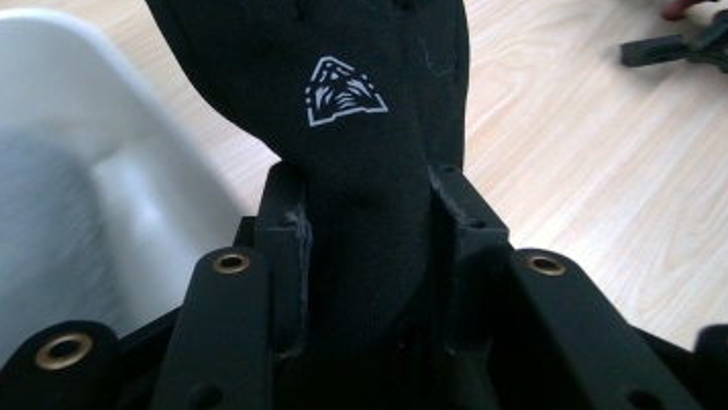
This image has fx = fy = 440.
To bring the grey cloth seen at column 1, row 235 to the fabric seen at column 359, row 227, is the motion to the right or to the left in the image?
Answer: right
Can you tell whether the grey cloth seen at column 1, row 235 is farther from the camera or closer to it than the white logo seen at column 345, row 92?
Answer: farther
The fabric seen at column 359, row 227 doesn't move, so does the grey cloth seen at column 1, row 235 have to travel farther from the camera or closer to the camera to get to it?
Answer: closer
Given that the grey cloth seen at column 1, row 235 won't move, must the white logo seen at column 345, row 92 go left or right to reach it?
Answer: left
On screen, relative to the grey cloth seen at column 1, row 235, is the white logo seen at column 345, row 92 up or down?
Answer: up
